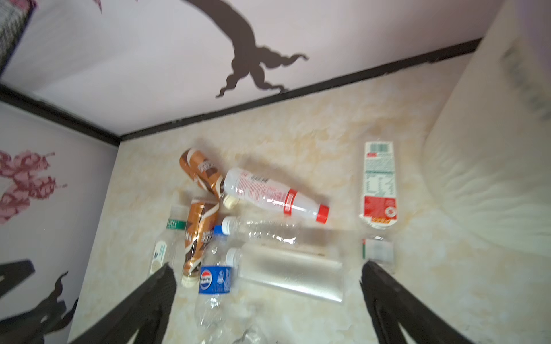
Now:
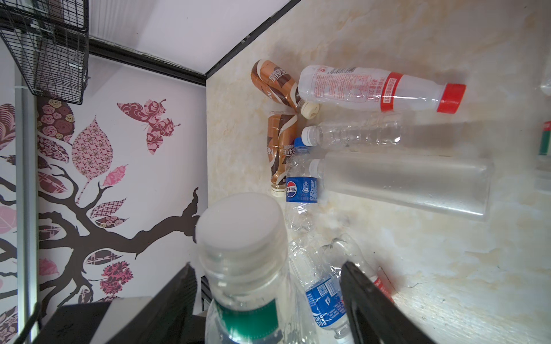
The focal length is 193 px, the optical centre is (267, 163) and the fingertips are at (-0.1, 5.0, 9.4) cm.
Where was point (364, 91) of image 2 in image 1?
[273, 198]
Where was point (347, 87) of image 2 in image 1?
[262, 194]
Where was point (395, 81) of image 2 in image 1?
[293, 196]
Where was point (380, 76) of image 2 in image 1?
[283, 190]
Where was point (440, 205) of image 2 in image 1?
[319, 295]
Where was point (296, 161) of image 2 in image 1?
[214, 248]
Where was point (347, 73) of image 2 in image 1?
[262, 183]
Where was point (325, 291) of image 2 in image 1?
out of view
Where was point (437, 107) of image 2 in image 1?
[316, 218]
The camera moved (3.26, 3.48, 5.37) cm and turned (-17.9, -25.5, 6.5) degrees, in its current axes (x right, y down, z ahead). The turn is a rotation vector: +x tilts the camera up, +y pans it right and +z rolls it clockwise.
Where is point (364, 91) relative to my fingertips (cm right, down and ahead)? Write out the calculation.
Same point in image 1: (273, 198)
Lens distortion: small, but non-square pixels can throw off triangulation
Depth by eye ≈ 25.4 cm
Right of the camera ≈ 12.8 cm
Down from the camera ≈ -8.9 cm
From the fingertips = (right, down, depth) − fingertips = (12.8, -8.9, 25.4) − (-0.1, 5.0, 9.4) = (12.9, -13.9, 16.0) cm
Is that point where the fingertips would close? no
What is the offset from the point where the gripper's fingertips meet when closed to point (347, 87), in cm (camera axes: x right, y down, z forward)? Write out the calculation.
Same point in image 1: (262, 194)
Lens distortion: small, but non-square pixels can throw off triangulation
Depth by eye ≈ 26.6 cm
Right of the camera ≈ 11.1 cm
Down from the camera ≈ -9.8 cm
From the fingertips = (right, down, depth) − fingertips = (11.1, -9.8, 26.6) − (-0.1, 5.0, 9.4) = (11.2, -14.8, 17.2) cm
Is that point where the fingertips would close? no
